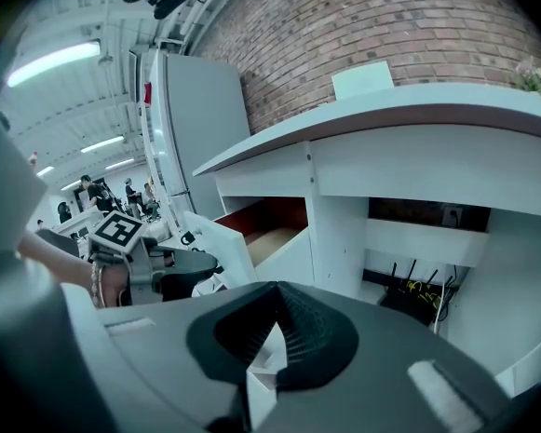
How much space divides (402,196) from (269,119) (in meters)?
0.884

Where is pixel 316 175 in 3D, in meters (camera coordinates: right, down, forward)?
(0.062, -0.056, 0.183)

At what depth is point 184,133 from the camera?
0.577 meters

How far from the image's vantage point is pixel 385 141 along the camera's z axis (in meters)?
0.106

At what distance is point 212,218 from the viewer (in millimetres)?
750

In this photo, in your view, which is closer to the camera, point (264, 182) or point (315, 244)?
point (315, 244)

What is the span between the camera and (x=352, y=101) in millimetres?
64

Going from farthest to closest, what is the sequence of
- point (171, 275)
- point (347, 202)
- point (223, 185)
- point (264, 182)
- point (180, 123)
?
1. point (180, 123)
2. point (223, 185)
3. point (347, 202)
4. point (264, 182)
5. point (171, 275)

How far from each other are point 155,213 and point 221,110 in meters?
4.086

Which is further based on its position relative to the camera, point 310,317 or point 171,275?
point 171,275

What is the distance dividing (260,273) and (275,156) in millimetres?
168

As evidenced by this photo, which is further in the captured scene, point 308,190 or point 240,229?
point 240,229

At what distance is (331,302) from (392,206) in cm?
67.8

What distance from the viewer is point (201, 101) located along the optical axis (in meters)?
0.589

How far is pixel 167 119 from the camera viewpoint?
501 millimetres

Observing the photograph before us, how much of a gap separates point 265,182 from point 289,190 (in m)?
0.053

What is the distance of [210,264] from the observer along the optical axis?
214 mm

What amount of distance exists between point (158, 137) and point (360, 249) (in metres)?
1.130

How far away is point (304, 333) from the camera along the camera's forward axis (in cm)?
7.1

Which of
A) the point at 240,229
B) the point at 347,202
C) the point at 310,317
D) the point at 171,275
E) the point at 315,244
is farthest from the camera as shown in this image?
the point at 240,229

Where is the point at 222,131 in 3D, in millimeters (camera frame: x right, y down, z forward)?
(-282, -481, 713)

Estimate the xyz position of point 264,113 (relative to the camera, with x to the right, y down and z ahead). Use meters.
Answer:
(-0.042, -0.652, 0.768)

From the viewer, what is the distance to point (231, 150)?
17.8 cm
